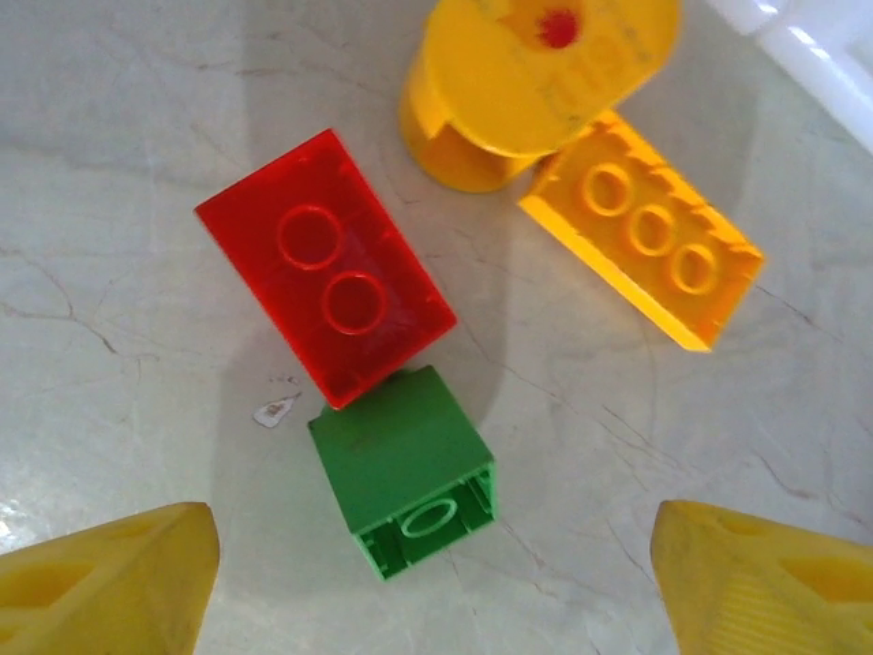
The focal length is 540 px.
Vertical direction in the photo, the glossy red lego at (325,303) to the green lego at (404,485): down.
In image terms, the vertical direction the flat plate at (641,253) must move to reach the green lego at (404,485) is down.
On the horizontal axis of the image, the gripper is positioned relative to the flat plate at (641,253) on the left.
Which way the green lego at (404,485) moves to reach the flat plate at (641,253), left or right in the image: right.
